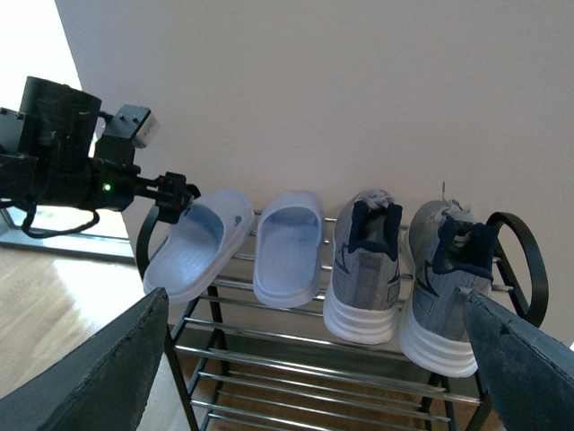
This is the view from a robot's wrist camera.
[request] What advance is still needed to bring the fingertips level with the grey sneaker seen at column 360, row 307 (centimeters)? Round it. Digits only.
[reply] 19
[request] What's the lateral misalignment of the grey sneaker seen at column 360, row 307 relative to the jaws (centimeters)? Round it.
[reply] right 7
